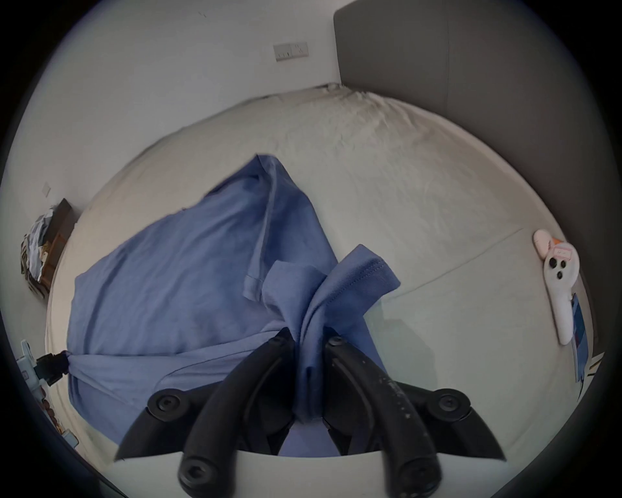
Looking at this photo, is the point at column 391, row 208 or the point at column 167, row 171 farther from where the picture was taken?
Answer:
The point at column 167, row 171.
At what distance from the camera does the point at column 307, row 104 appear? I need it in mm. No need to be exact. Write numbers in words.
Answer:
Five hundred five millimetres.
How far away from the viewer does the point at column 245, row 108 sit? I need it in mm. No need to be exact. Write numbers in words.
Answer:
Six hundred thirty-two millimetres.
How far off is the point at column 222, row 303 from whoever took this picture? I need it in mm. No need to be exact. Write numbers in words.
Answer:
One hundred forty-four millimetres.
what depth is the point at column 222, row 358 at
I need it in mm. No need to be exact. Write numbers in words.
Answer:
One hundred eighteen millimetres.
What distance is the point at column 347, row 193 from the camera at? I need it in mm. No need to be exact. Write numbers in words.
Answer:
Two hundred ten millimetres.
Using depth, how far is the point at column 347, row 193 from the point at column 222, row 358? I need it in mm. No need to be exact. Write numbers in words.
Answer:
Two hundred eleven millimetres.
